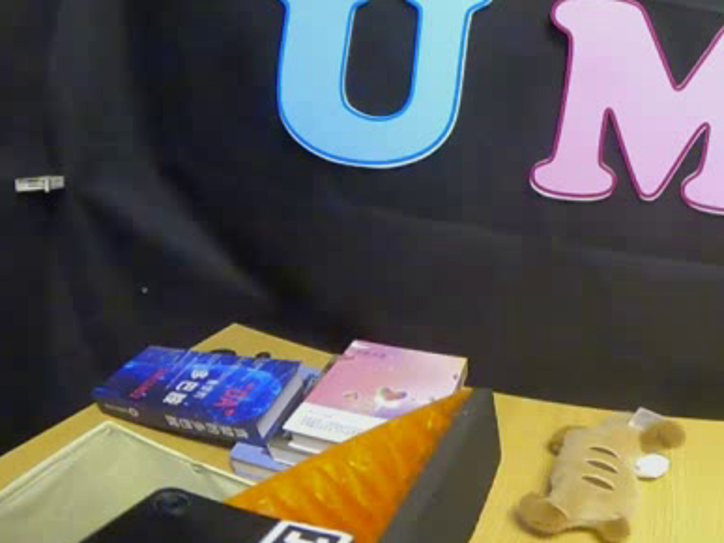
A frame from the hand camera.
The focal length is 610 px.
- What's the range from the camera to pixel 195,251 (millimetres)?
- I'd estimate 1178 millimetres.
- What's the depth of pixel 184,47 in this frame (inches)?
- The camera is 40.4 inches from pixel 184,47.
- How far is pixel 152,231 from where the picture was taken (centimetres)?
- 118.3 centimetres.
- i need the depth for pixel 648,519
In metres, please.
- Around 0.573 metres.
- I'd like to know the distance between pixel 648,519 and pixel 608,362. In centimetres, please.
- The distance is about 35.5 centimetres.
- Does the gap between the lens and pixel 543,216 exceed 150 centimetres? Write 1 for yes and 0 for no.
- 0
